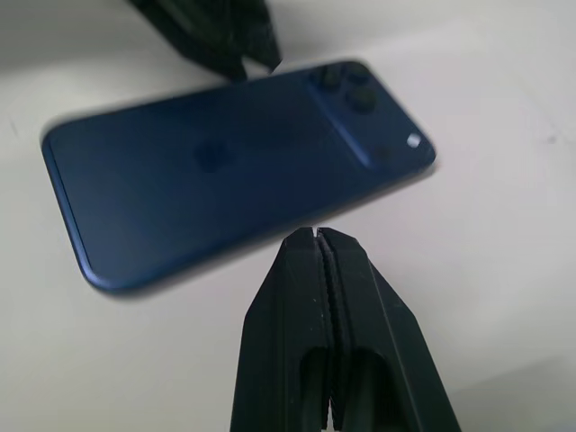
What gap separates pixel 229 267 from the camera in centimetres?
13.1

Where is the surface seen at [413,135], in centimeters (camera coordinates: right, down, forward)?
(6.6, -4.1, 17.9)

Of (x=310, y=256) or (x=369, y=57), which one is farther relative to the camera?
(x=369, y=57)

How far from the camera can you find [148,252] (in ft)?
0.415

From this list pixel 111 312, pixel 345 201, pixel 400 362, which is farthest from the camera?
pixel 345 201

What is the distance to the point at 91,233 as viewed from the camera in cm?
12.6

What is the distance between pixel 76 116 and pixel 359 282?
144 mm

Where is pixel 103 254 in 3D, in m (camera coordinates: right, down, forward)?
(-0.063, 0.013, 0.123)

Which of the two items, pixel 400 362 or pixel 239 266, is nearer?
pixel 400 362

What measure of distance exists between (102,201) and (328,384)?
11.0cm

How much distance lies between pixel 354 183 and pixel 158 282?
9.1cm

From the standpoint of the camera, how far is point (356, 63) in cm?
19.8

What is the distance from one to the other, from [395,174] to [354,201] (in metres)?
0.027

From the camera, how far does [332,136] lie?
6.70 inches

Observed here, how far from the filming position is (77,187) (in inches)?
5.25

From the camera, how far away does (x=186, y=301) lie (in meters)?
0.122

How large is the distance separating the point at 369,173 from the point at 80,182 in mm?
121

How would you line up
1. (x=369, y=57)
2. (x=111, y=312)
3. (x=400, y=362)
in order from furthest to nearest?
(x=369, y=57) → (x=111, y=312) → (x=400, y=362)

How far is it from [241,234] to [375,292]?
7.7 centimetres

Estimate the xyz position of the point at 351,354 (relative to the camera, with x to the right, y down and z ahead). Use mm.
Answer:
(11, 23, 58)

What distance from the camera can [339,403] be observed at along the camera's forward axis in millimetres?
62

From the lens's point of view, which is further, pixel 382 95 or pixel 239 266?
pixel 382 95

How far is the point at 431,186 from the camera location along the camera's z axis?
0.168 meters
